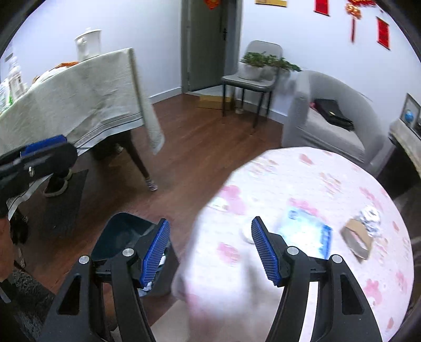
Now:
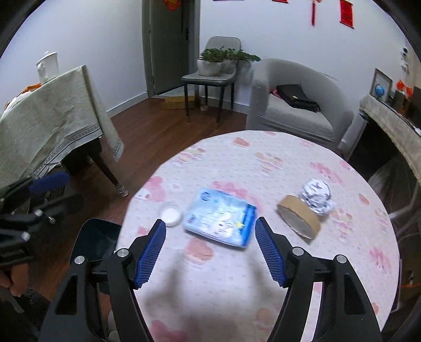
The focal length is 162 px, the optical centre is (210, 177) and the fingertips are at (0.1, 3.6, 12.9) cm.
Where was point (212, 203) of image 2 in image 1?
[297, 222]
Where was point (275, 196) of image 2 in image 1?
[339, 218]
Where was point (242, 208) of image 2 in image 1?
[320, 228]
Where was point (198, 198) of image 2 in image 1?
[286, 217]
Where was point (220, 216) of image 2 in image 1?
[303, 235]
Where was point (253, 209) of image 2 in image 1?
[329, 230]
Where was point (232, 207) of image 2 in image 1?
[312, 227]
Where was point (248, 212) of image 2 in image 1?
[325, 233]
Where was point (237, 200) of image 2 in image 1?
[316, 221]
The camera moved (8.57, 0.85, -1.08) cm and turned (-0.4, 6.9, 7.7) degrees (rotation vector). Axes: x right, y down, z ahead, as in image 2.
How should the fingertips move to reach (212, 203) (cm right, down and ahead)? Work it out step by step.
In image 1: (297, 222)
Lens distortion: too large to triangulate
Estimated depth ≈ 18.6 cm
Right of the camera = (x − centre x) × depth / focal length = (212 − 210) × 18.6 / 162 = 0.2 cm
Down from the camera = (y − centre y) × depth / focal length = (203 − 177) × 18.6 / 162 = 3.0 cm
From the fingertips = (right, down, depth) − fingertips = (0.2, 3.0, 18.6) − (0.1, 3.6, 12.9) = (0.1, -0.6, 5.7) cm
Between the fingers? no
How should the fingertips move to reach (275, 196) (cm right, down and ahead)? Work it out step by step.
In image 1: (339, 218)
Lens distortion: too large to triangulate
Estimated depth ≈ 21.5 cm
Right of the camera ≈ 9.3 cm
Down from the camera ≈ 2.7 cm
From the fingertips = (right, down, depth) − fingertips = (9.3, 2.7, 21.5) − (0.1, 3.6, 12.9) = (9.2, -0.9, 8.6) cm
Between the fingers? no
